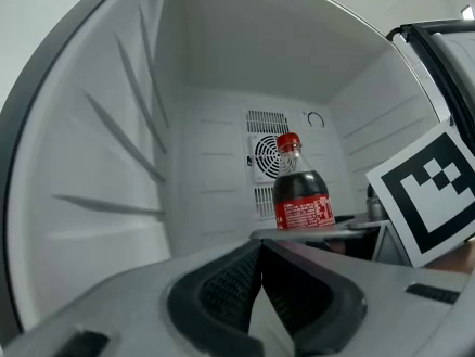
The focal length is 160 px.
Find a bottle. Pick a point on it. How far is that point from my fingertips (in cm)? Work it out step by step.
Where the fingertips would meet: at (271, 236), depth ≈ 11.0 cm
Bottle: at (300, 195), depth ≈ 15.3 cm
Forward = object depth − fingertip depth = 15.3 − 11.0 = 4.3 cm
Right of the fingertips ≈ 3.1 cm
Down from the fingertips ≈ -2.0 cm
Distance = √(forward² + right² + down²) = √(4.3² + 3.1² + (-2.0)²) = 5.7 cm
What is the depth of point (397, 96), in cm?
22.5
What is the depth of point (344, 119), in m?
0.339
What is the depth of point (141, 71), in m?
0.096
